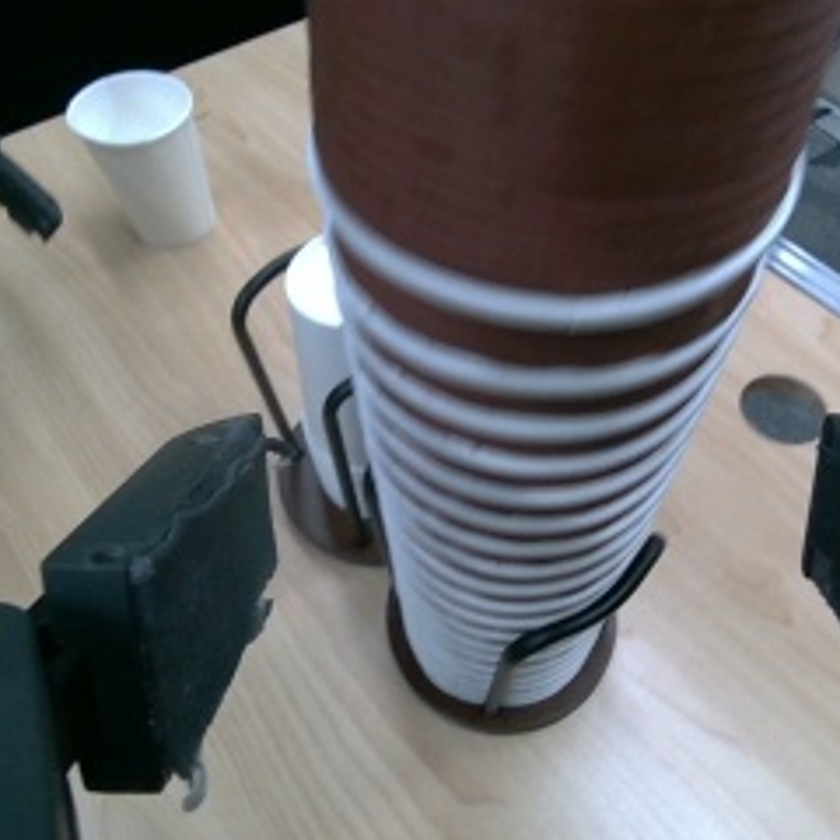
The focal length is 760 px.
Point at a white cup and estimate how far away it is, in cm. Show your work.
Position in the image: (131, 110)
Endpoints: (122, 76), (159, 247)
Span in the image = sqrt((159 - 122)^2 + (247 - 76)^2) = 175 px
Physical span ≈ 10.7 cm
Depth = focal length * physical span / span in the image = 760 * 10.7 / 175 = 46.5 cm
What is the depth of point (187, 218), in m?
0.502
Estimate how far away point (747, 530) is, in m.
0.393
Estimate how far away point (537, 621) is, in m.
0.233
